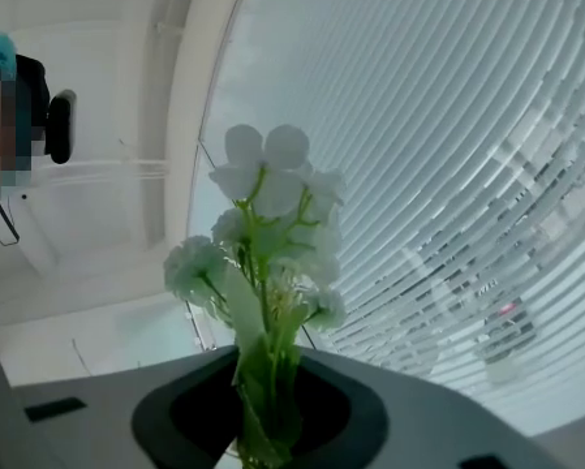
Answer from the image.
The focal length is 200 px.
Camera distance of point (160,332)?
Around 75.0 in.

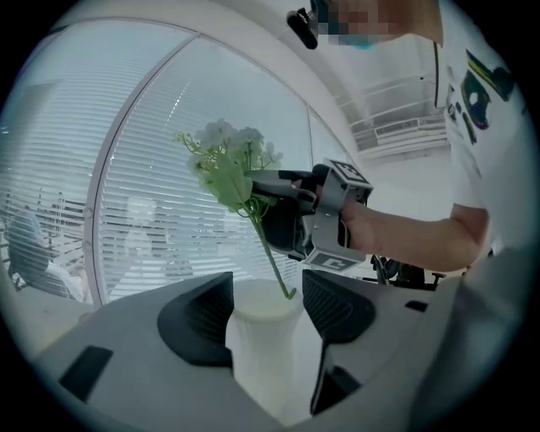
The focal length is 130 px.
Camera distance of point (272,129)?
Around 27.0 in.

